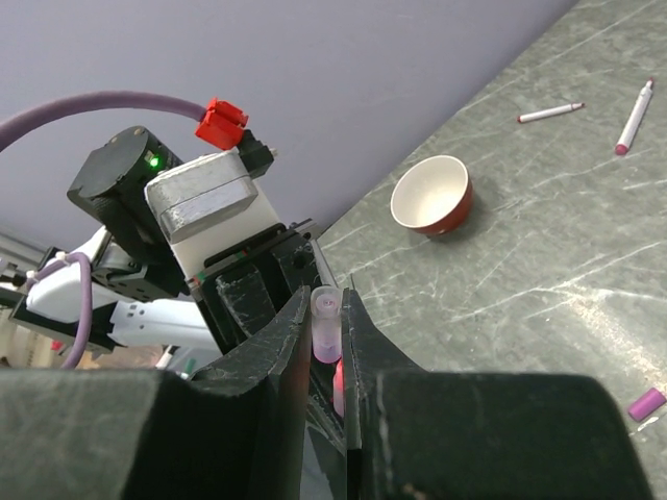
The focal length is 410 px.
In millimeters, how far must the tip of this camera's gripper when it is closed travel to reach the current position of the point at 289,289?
74

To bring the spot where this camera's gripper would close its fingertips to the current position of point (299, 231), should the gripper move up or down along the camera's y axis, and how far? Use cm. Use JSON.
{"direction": "up", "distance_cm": 2.8}

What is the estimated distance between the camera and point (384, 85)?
0.663 metres

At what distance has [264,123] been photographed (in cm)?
64.0

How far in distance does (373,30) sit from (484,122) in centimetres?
22.0

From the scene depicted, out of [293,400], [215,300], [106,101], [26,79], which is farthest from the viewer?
[26,79]

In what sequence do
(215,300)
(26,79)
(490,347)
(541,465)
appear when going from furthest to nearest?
(26,79)
(490,347)
(215,300)
(541,465)

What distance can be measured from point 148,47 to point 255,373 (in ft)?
1.935

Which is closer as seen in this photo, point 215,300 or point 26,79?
point 215,300

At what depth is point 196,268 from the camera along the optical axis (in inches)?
8.46

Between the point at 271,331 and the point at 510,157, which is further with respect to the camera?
the point at 510,157

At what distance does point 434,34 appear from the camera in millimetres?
639

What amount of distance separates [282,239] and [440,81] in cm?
57.4

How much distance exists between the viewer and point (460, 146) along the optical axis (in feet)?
2.134

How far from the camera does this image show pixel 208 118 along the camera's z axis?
0.185 meters

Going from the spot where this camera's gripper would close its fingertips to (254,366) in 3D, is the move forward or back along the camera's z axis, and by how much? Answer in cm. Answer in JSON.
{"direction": "back", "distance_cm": 7.0}

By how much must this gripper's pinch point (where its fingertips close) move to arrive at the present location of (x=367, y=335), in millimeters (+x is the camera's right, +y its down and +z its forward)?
(12, 3, -51)

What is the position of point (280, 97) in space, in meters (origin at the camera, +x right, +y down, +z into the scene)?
(-0.092, -0.230, 0.624)

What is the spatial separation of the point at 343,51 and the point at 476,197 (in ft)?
0.966

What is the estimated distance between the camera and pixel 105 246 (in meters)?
0.349

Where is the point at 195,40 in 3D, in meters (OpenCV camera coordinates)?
(-0.195, -0.279, 0.545)

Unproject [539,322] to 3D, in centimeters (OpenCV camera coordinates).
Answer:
(21.7, 8.2, 44.5)

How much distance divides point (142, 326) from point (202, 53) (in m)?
0.371

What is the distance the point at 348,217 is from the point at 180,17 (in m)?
0.390

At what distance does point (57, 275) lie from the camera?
1.322 ft

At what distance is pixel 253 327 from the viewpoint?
21.2 centimetres

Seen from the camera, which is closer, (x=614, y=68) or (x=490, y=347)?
(x=490, y=347)
